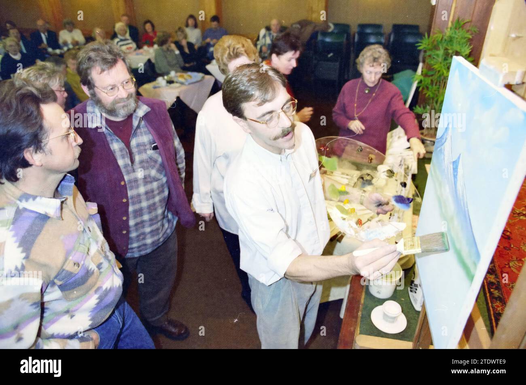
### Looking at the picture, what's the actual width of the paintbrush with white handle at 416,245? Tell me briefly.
The paintbrush with white handle at 416,245: about 5 cm.

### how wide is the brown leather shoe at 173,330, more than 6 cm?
yes

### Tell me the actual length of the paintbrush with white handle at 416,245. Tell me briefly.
I'd say 26 cm.

